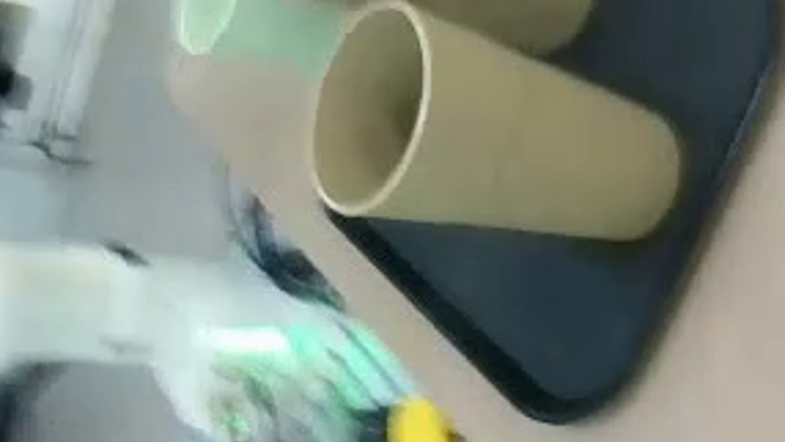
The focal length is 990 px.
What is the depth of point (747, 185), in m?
0.431
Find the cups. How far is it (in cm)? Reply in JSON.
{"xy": [489, 130], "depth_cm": 37.4}
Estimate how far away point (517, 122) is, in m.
0.382
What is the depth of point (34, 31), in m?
3.827
